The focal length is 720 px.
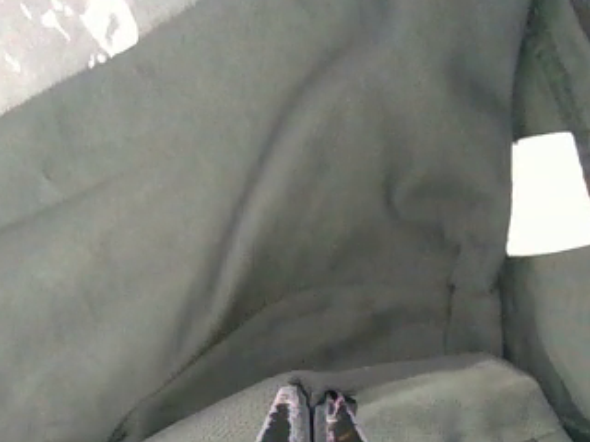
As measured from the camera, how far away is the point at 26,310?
0.921ft

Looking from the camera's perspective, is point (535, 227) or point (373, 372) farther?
point (373, 372)

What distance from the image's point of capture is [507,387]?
0.698 ft

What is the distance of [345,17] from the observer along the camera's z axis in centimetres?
20.8

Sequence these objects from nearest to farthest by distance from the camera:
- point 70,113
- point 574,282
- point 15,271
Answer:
point 574,282 < point 70,113 < point 15,271

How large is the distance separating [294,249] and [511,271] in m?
0.068

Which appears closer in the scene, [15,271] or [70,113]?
[70,113]

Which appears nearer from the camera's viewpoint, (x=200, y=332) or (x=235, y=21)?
(x=235, y=21)

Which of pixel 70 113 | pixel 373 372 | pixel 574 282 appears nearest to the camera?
pixel 574 282

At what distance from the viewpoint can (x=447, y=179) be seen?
20.9 cm

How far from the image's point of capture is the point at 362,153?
8.51 inches

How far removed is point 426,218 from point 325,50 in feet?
0.185

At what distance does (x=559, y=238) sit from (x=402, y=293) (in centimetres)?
5.0

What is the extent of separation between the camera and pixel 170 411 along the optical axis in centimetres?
26.9

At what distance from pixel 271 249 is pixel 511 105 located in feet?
0.283

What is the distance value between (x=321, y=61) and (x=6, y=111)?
118 millimetres

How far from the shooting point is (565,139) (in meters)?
0.194

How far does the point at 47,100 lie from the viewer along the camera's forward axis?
0.253 m

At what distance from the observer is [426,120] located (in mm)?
207

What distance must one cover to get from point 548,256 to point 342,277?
64mm

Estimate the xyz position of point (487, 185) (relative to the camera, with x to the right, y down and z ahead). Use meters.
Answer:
(0.054, -0.010, 0.205)

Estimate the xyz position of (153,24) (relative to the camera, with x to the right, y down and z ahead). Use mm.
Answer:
(-43, -59, 230)

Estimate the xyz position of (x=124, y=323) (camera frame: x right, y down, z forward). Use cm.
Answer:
(-6.3, 3.8, 26.6)
